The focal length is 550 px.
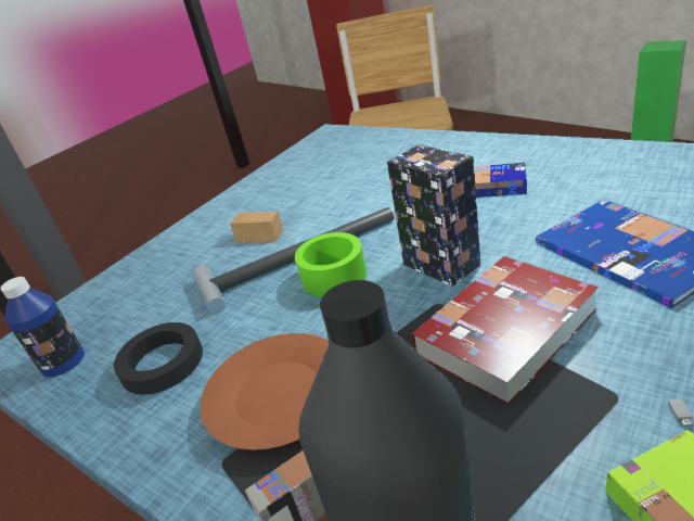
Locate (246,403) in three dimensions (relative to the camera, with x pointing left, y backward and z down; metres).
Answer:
(0.117, -0.636, 0.166)

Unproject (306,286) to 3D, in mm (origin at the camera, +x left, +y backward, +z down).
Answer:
(59, -797, 37)

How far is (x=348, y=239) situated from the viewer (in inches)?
32.14

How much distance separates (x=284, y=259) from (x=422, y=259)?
0.733ft

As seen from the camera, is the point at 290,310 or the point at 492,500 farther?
the point at 290,310

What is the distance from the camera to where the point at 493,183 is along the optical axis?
3.030 feet

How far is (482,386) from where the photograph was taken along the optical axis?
1.941 feet

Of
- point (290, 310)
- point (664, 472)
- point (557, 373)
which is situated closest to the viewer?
point (664, 472)

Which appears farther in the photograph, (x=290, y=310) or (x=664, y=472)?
(x=290, y=310)

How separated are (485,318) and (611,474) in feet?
0.711

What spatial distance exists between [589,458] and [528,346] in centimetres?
12.4

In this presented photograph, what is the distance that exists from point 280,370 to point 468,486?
0.396 metres

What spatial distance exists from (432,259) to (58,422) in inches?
20.65

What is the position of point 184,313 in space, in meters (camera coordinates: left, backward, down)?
(0.245, -0.823, 0.079)

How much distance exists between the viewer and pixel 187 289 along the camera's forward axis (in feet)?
2.880

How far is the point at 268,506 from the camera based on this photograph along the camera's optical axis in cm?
44.2

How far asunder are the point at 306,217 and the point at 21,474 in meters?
1.406

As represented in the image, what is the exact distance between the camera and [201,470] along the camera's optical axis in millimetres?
575

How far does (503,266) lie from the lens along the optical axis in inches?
27.99

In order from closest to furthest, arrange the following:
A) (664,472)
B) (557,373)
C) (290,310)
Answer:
(664,472)
(557,373)
(290,310)

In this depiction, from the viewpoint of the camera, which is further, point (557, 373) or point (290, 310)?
point (290, 310)

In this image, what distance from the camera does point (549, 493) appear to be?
0.485m

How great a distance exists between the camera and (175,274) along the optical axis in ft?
3.035
